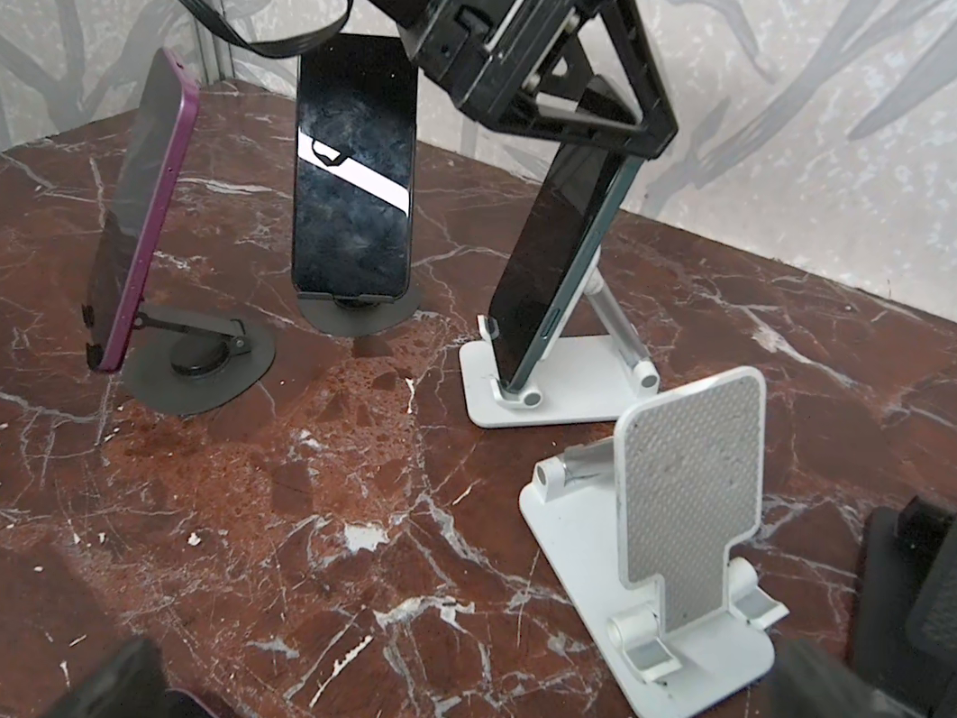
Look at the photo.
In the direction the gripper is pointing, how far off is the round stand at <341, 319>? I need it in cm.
30.2

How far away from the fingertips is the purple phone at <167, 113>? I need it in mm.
267

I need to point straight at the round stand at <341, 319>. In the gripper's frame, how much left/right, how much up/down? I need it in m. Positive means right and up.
(-0.085, -0.096)

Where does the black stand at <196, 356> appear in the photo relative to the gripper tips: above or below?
above

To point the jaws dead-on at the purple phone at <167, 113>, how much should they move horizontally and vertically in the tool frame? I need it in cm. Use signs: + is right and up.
(-13.8, 4.1)

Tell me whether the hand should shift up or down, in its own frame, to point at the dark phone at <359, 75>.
up

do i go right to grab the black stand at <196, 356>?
no

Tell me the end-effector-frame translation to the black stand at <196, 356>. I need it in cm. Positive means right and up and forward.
(-16.3, -9.5, 25.4)

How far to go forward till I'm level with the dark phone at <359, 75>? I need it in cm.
32.1

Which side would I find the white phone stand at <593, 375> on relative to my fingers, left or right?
right

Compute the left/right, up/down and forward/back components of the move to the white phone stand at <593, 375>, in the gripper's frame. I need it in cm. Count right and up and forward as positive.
(7.5, -10.4, 25.0)

